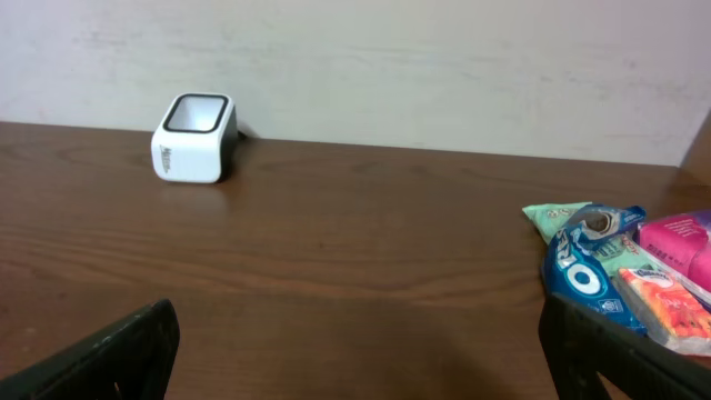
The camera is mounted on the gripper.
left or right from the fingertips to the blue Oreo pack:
Right.
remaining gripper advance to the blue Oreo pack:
188 mm.
